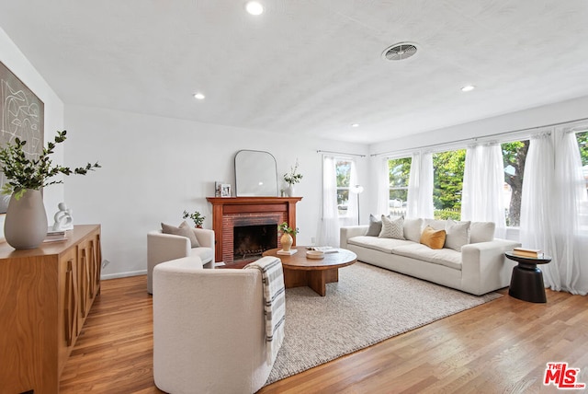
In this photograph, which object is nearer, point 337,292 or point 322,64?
point 322,64

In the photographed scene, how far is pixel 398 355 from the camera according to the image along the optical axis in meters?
2.01

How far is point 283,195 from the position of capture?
524cm

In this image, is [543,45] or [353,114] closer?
[543,45]

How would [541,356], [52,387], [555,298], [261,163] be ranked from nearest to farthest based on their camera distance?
[52,387]
[541,356]
[555,298]
[261,163]

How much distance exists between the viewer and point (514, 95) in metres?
3.29

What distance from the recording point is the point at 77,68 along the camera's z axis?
8.48 feet

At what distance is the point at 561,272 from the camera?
3.41 metres

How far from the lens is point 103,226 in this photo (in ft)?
12.3

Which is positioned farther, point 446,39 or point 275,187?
point 275,187

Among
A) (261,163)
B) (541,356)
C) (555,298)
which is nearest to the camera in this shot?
(541,356)

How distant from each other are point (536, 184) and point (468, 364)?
3036mm

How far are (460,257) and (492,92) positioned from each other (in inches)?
80.4

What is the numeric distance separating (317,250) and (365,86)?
2.06 metres

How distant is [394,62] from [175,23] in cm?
186

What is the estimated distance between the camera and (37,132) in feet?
8.46

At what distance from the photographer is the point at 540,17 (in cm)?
183

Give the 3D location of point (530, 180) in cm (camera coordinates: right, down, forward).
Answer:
(329, -22, 371)

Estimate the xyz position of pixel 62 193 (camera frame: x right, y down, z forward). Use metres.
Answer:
(-3.05, -0.04, 3.51)

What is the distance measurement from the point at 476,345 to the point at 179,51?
3442 millimetres

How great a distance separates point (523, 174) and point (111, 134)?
6.07 meters

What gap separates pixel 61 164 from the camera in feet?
11.4

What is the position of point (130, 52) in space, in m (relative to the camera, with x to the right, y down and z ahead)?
(-1.41, -1.23, 2.29)
